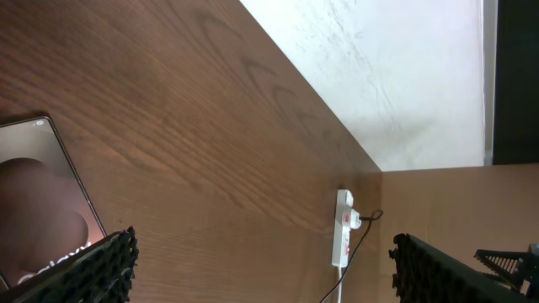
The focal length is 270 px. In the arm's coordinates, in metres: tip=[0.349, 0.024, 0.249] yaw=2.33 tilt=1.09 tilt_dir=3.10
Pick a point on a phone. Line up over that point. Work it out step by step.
Phone: pixel (51, 226)
Spot straight below the gripper: (38, 221)
Offset right in the image ~ 0.011 m
Offset up in the image ~ -0.005 m
Image right, in the arm's axes = (cos(yaw), sin(yaw)) = (cos(2.33), sin(2.33)) = (-0.688, 0.725)
Image up, in the arm's axes = (-sin(yaw), cos(yaw)) = (-0.725, -0.688)
Move = offset right * image right + offset up * image up = 0.011 * (-0.688, 0.725) + (-0.005) * (-0.725, -0.688) = (-0.004, 0.011) m
Goal = tip + move = (0.349, 0.024) + (-0.004, 0.011) = (0.345, 0.035) m
Length of the move = sqrt((-0.004)**2 + 0.011**2) = 0.012 m
Lined up before moving (within 0.02 m)? 0.012 < 0.02, so yes
